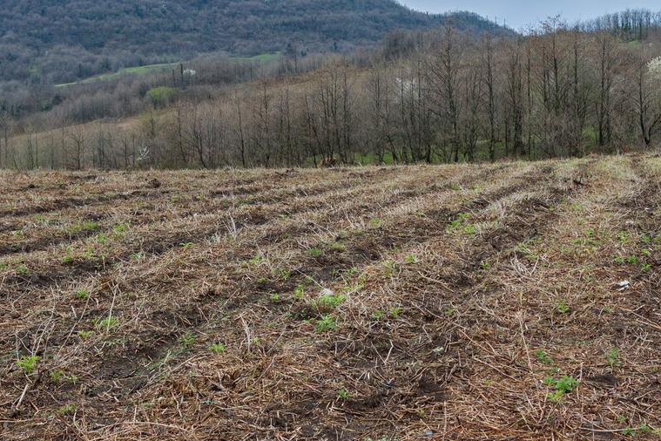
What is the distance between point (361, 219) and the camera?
37.8ft

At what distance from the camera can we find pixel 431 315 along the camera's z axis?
6.85 metres

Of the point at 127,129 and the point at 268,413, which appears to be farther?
the point at 127,129

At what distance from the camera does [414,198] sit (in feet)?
46.7

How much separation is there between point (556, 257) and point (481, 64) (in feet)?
165

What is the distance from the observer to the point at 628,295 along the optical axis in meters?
7.40

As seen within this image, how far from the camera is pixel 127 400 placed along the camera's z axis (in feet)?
16.8

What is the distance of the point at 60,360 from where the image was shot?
18.7 ft

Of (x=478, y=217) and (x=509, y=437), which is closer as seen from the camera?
(x=509, y=437)

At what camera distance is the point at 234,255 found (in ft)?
30.1

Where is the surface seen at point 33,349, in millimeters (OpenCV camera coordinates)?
(-2936, 1276, 5913)

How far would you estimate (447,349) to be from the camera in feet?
20.2

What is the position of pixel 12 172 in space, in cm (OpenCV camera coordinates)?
(-1076, -164, 2007)

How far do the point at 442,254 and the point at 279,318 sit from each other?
10.5 feet

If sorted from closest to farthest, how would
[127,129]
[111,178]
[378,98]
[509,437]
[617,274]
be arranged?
[509,437]
[617,274]
[111,178]
[378,98]
[127,129]

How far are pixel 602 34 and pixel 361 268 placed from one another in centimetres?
5022

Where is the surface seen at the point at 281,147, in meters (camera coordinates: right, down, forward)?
(-5.01, -7.47, 61.44)

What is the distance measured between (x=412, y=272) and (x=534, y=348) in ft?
7.20

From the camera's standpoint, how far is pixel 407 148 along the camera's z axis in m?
58.5

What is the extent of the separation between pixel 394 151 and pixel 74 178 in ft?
136

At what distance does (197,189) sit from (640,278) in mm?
11966

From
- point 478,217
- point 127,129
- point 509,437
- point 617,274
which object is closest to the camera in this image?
point 509,437

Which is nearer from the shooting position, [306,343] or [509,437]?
[509,437]
